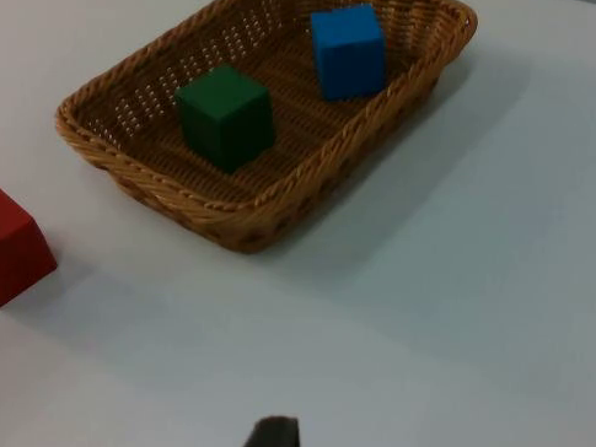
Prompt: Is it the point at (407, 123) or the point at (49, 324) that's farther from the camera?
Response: The point at (407, 123)

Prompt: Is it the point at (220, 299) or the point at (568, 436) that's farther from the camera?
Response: The point at (220, 299)

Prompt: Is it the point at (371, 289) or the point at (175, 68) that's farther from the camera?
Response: The point at (175, 68)

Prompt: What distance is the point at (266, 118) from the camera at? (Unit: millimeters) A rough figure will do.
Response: 555 millimetres

